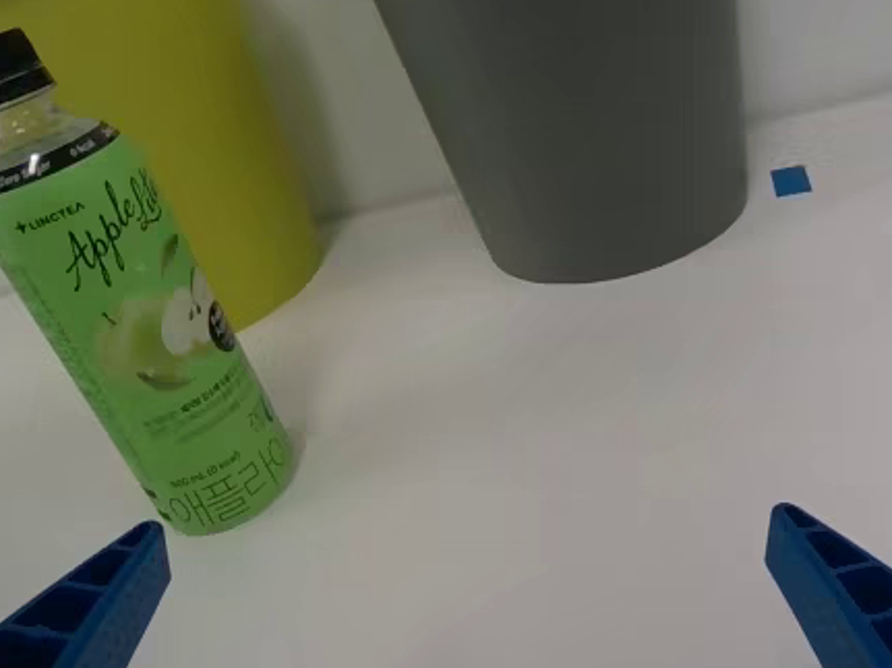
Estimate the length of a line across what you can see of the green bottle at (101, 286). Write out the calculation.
True size ≈ 5.9 cm
Edge pixels: (39, 325), (180, 238)
Size in pixels = √((180 − 39)² + (325 − 238)²) = 166 px
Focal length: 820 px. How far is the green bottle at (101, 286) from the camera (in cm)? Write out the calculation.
Distance from the camera = focal length × true size ÷ size in pixels = 820 × 5.9 ÷ 166 = 29.1 cm
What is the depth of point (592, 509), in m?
0.289
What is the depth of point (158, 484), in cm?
33.0
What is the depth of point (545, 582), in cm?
26.7
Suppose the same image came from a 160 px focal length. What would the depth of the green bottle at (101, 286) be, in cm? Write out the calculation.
Distance from the camera = focal length × true size ÷ size in pixels = 160 × 5.9 ÷ 166 = 5.7 cm
